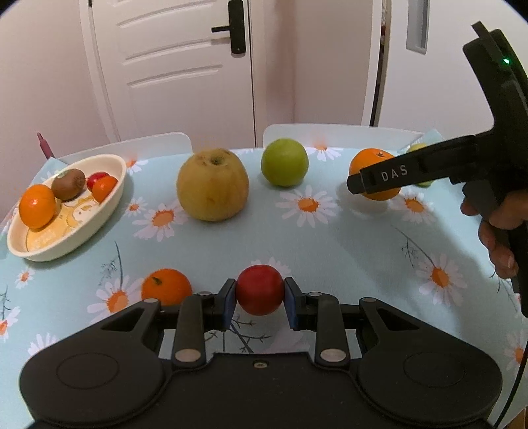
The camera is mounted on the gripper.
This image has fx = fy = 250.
(1) Scanning the image from right to left, is the small orange at 165,285 passed before the kiwi?
[1] no
[2] yes
Solution: 2
(2) Which vertical edge of the picture, right or left, is furthest from the kiwi?
[1] right
[2] left
Solution: 1
(3) If this photo were flipped upside down, would the kiwi appear above the small orange at 165,285?
[1] yes
[2] no
Solution: 2
(4) With depth measured from the camera, does `depth(the kiwi) < depth(the small orange at 165,285)` hold?
[1] no
[2] yes
Solution: 1
(5) A laser rangefinder at the camera fires one pulse that strikes both the small orange at 165,285 and the kiwi. Does the reflection off the small orange at 165,285 come back later?
[1] yes
[2] no
Solution: 2
(6) Which way should the gripper drift, left or right, to steer clear of the cream plate at 52,236?
[1] right
[2] left
Solution: 1
